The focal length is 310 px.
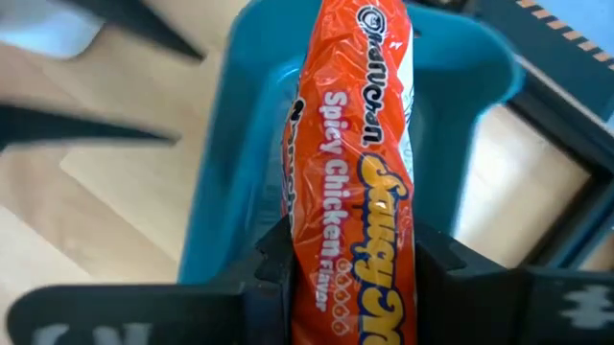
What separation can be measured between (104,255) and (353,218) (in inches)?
8.82

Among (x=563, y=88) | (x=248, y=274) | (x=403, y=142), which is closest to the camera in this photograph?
(x=248, y=274)

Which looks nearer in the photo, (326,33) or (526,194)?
(326,33)

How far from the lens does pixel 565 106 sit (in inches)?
8.54

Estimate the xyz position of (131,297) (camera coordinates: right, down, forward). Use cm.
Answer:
(-2.0, 1.5, 3.6)

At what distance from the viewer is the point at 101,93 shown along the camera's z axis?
0.225m

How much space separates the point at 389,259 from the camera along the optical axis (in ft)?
0.236

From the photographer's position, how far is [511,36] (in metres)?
0.226

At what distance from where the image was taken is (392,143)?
0.081 metres

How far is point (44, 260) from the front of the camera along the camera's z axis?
0.224m

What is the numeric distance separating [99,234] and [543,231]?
0.325 meters

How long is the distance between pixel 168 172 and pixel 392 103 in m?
0.188

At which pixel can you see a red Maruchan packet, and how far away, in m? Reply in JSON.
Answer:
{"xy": [357, 144], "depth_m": 0.079}

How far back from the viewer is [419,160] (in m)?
0.225

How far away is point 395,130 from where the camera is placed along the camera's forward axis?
83 mm

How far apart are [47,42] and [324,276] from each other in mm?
270

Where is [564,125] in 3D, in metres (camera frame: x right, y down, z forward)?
(0.184, -0.034, 0.221)

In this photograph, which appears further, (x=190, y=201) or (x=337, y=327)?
(x=190, y=201)
